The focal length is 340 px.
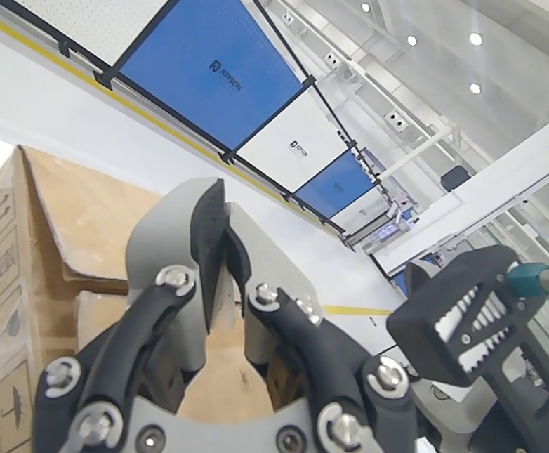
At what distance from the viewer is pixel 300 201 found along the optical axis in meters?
4.71

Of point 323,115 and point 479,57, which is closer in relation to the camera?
point 323,115

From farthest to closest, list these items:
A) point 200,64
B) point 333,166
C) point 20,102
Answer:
point 333,166, point 200,64, point 20,102

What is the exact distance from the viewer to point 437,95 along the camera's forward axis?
24.580ft

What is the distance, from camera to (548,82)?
6.51 metres

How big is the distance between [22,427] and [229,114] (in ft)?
9.82

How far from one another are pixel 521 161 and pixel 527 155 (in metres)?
0.14

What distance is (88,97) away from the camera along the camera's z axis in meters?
1.83

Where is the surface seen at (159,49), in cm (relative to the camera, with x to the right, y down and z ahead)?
(-77.5, -121.6, 213.2)

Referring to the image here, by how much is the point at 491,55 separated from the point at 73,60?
763.4 centimetres

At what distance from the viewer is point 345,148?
4.20 meters

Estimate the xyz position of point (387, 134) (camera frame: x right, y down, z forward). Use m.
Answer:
(2.361, -1.952, 7.398)

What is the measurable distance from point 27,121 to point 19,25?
2.748ft

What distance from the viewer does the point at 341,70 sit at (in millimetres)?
7385

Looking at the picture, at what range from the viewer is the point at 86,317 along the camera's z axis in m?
0.14

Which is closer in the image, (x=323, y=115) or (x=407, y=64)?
(x=323, y=115)

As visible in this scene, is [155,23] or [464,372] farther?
[155,23]

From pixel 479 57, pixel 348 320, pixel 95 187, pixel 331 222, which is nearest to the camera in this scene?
pixel 95 187

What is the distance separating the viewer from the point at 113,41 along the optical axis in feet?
6.33

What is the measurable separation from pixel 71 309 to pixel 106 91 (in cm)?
236.3

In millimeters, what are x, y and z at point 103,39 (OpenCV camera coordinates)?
(-1066, -1182, 1894)

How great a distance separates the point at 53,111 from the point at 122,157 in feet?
1.41

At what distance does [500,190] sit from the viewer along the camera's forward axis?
6577mm
